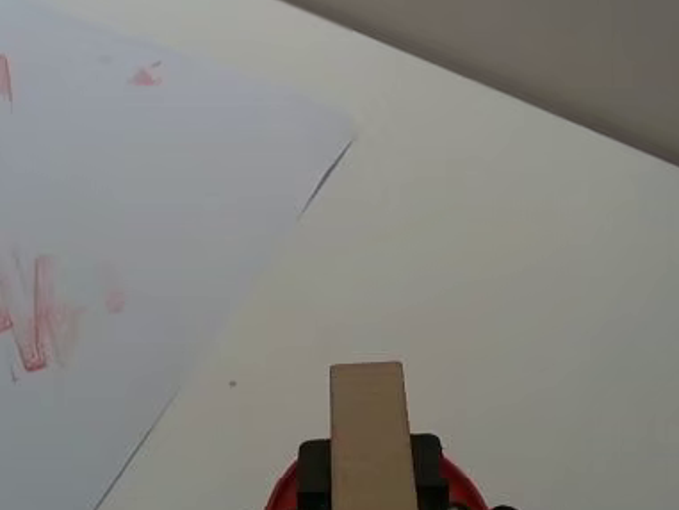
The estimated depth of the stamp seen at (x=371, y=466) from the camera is 0.149 m.
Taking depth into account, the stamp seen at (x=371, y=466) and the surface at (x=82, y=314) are 0.122 m apart.
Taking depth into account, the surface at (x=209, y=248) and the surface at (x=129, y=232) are 0.029 m apart.
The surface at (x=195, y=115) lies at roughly 0.299 m from the camera.
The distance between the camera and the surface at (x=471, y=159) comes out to 0.314 m.
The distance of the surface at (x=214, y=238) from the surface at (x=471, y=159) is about 0.124 m.
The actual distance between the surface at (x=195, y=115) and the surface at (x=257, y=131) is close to 0.027 m.
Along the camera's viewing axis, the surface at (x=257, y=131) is 0.300 m out.
